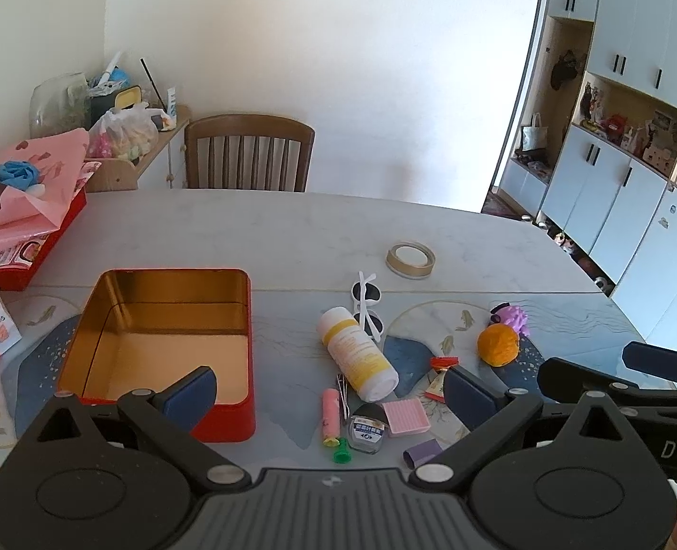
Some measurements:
distance from camera to point <358, 136>, in cm?
131cm
distance from camera to point <541, 222>, in cm?
258cm
distance from camera to point <384, 131>, in cm?
131cm
distance from camera to point <350, 79>, in cm?
116cm
distance from camera to point <194, 226>, in cm?
57cm
distance from camera to point <325, 165>, in cm?
136cm
Please estimate how far point <384, 131> lies from point <194, 226>. Give it in cm.
98cm
